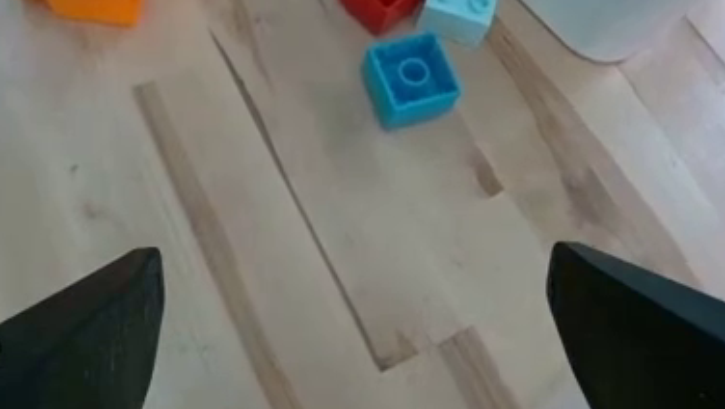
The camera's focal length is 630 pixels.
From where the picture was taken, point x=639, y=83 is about 31.7cm away.
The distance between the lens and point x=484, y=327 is 26.3cm.
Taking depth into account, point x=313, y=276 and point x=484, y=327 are 7.3cm apart.
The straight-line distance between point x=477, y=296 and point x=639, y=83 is 14.0cm.
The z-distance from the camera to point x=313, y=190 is 26.8cm.
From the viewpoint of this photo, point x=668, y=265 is 28.7cm away.
